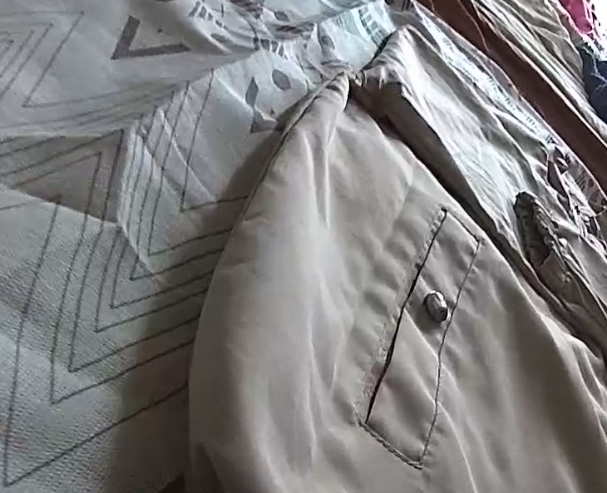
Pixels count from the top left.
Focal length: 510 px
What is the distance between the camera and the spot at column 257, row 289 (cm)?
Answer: 13.9 cm
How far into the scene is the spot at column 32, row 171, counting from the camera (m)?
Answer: 0.145 m
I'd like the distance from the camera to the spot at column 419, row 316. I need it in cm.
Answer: 21.8 cm
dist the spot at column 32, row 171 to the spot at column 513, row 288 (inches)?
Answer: 9.8 in
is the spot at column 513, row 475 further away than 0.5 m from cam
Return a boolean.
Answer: false
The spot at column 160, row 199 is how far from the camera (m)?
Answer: 0.169 m
